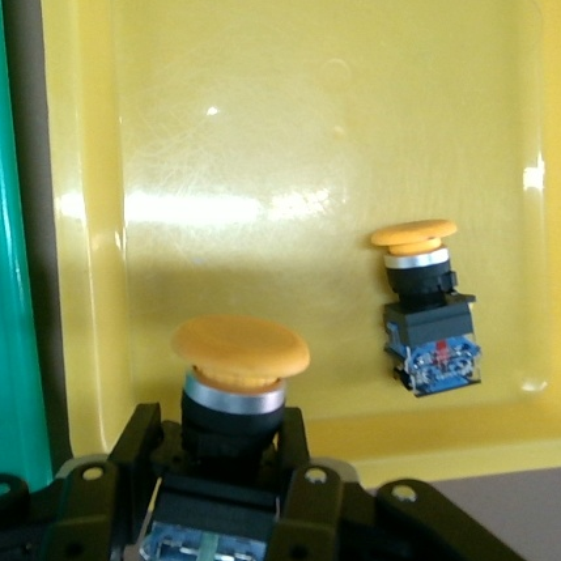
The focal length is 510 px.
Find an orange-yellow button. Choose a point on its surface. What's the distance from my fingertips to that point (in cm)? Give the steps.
Where the fingertips would meet: at (220, 437), depth ≈ 16.4 cm
Orange-yellow button: at (238, 355), depth ≈ 13.8 cm
Ahead = object depth − fingertip depth = 13.8 − 16.4 = -2.6 cm
Right of the fingertips ≈ 0.7 cm
Down from the fingertips ≈ -3.2 cm
Distance = √(ahead² + right² + down²) = √((-2.6)² + 0.7² + (-3.2)²) = 4.2 cm
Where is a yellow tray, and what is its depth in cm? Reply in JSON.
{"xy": [267, 100], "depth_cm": 25.0}
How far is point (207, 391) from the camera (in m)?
0.132
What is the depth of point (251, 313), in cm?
25.1
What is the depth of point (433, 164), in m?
0.260
